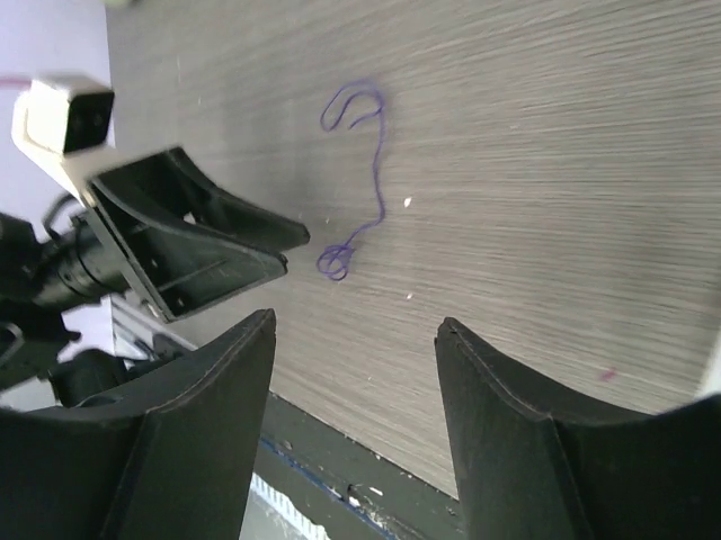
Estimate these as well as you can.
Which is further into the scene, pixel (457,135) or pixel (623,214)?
pixel (457,135)

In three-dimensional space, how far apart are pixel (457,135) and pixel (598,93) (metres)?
0.075 metres

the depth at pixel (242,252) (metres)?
0.270 metres

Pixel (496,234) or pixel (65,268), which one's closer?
pixel (496,234)

